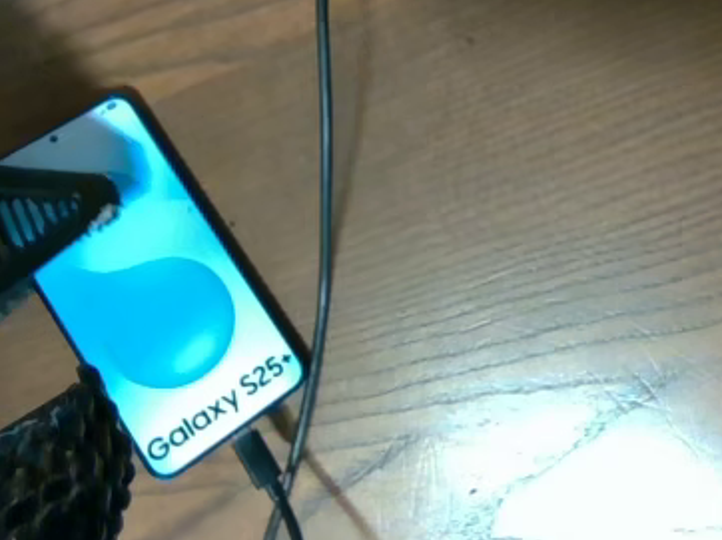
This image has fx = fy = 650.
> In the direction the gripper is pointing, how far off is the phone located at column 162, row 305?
6.5 in
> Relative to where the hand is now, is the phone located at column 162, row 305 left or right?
left
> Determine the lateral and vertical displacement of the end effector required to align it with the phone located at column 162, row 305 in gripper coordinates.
4.6 in to the left, then 3.8 in down
